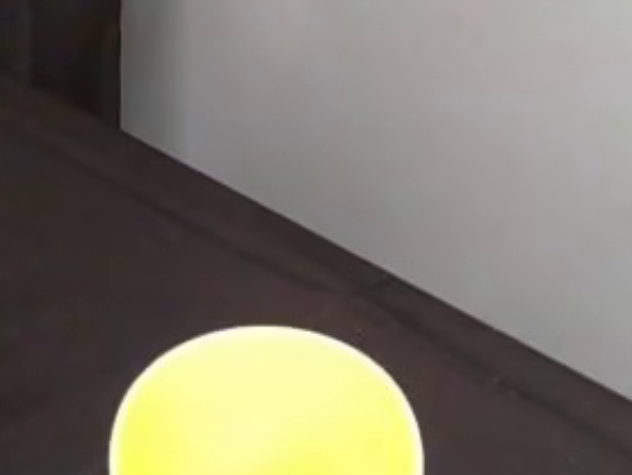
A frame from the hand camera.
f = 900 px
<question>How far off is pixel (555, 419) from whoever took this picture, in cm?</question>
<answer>41.7 centimetres</answer>
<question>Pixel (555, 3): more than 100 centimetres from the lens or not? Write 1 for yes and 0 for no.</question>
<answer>0</answer>
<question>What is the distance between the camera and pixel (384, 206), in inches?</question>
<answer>33.1 inches</answer>
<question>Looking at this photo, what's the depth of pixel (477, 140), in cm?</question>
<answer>74.9 centimetres</answer>
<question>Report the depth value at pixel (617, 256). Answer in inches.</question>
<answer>27.7 inches</answer>
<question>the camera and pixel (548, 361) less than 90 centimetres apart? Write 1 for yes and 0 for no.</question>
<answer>1</answer>
